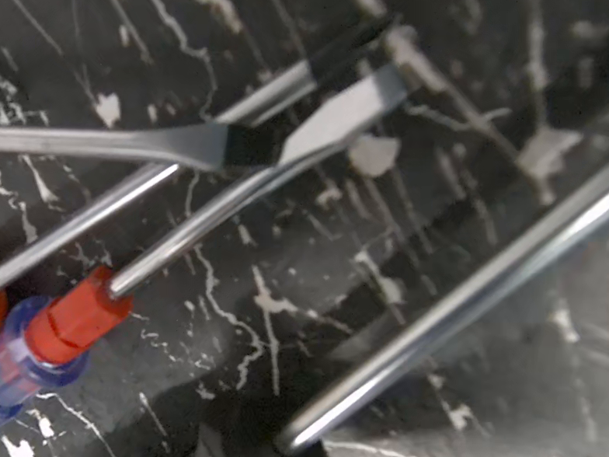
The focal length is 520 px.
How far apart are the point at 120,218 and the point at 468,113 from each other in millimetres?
67

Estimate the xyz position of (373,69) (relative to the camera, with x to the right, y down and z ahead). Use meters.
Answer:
(0.009, -0.022, 0.090)

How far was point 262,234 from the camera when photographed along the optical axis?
0.103m

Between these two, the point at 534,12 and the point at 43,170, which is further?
the point at 43,170

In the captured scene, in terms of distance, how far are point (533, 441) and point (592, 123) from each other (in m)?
0.052

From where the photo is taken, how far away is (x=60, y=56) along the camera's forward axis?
10.1 cm

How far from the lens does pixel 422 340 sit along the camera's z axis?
0.095m

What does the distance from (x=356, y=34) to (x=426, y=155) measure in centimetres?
2.1

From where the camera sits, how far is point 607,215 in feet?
0.287

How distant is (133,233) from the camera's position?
0.358 feet

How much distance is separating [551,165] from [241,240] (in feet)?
0.167

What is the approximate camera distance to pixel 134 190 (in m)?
0.098

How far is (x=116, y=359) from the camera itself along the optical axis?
123mm

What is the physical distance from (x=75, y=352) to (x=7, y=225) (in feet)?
0.120

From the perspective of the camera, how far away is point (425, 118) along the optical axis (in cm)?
9.1

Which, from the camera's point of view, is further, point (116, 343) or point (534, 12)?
point (116, 343)

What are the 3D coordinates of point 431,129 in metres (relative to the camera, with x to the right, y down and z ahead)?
(0.018, -0.013, 0.091)

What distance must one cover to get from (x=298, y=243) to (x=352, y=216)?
11mm

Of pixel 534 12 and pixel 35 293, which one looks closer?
pixel 534 12

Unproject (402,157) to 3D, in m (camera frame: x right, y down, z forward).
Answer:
(0.014, -0.010, 0.093)

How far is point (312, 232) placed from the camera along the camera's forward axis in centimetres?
10.1
